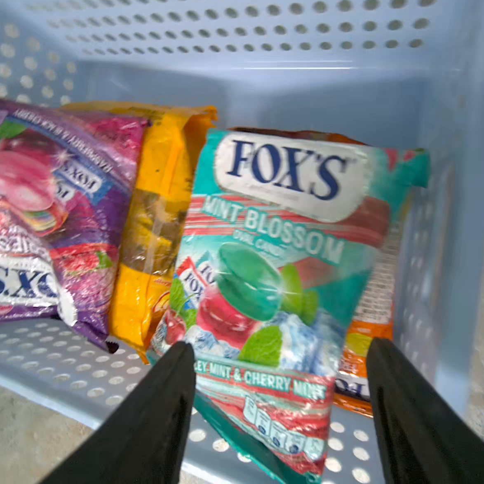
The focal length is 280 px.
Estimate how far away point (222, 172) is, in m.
0.16
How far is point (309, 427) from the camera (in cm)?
12.8
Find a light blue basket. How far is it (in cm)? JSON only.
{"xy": [384, 67], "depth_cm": 20.0}
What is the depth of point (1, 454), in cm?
26.0
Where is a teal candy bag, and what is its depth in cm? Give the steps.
Position in the image: (293, 211)
Edges: (179, 253), (352, 315)
Apparent size = √((352 - 179)² + (315 - 253)²) = 184 px
True size ≈ 10.2 cm
Distance from the camera = focal length × true size / apparent size = 280 × 10.2 / 184 = 15.5 cm
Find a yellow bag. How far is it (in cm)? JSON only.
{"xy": [175, 136], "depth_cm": 19.1}
